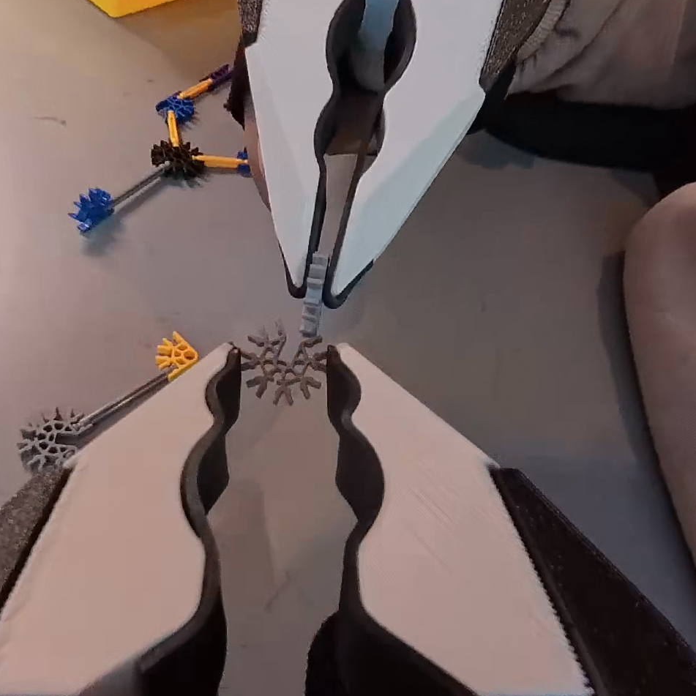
Q1. closer to camera: the spot at (x=423, y=496) or the grey wheel @ (x=48, y=438)?
a. the spot at (x=423, y=496) b. the grey wheel @ (x=48, y=438)
A1. a. the spot at (x=423, y=496)

Q2. Which of the spot at (x=610, y=260) and the short grey rod @ (x=315, y=292) is at the front, depth-wise?
a. the short grey rod @ (x=315, y=292) b. the spot at (x=610, y=260)
A2. a. the short grey rod @ (x=315, y=292)

Q3. From the camera, how far is the spot at (x=666, y=362)?
a. 0.42 m b. 0.25 m c. 0.71 m
A3. b. 0.25 m

Q4. i need the depth for the spot at (x=132, y=678)
a. 0.13 m b. 0.06 m c. 0.03 m
A4. b. 0.06 m

Q5. What depth would a depth sensor at the camera report for the spot at (x=117, y=43)?
a. 0.31 m b. 0.69 m c. 0.46 m d. 1.03 m
A5. a. 0.31 m

Q6. Quick one: depth of the spot at (x=186, y=544)?
a. 0.15 m b. 0.29 m c. 0.08 m d. 0.57 m
A6. c. 0.08 m

Q7. Looking at this photo, what's the depth of the spot at (x=259, y=279)?
a. 0.24 m b. 1.21 m c. 0.41 m d. 0.71 m
A7. a. 0.24 m

